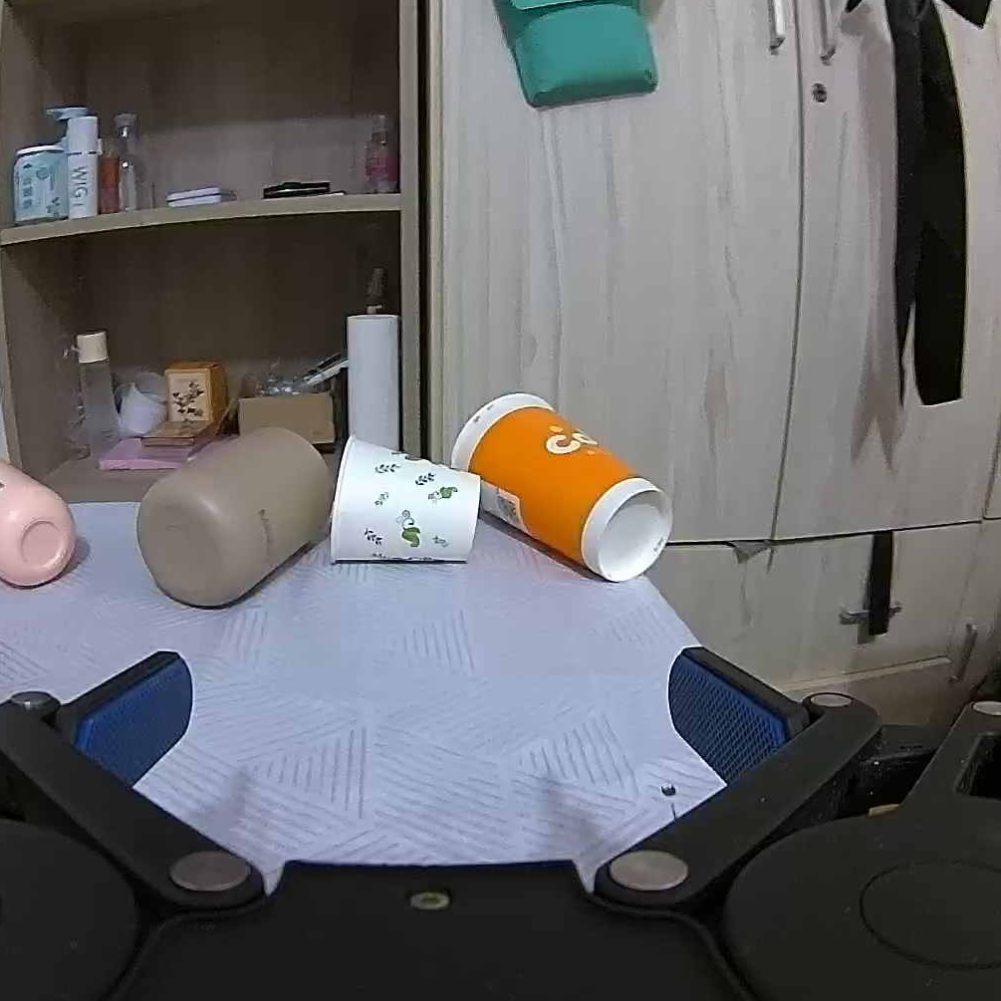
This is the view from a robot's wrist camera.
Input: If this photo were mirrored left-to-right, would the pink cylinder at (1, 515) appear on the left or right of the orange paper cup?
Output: right
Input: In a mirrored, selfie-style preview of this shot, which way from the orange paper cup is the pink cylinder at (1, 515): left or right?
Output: right
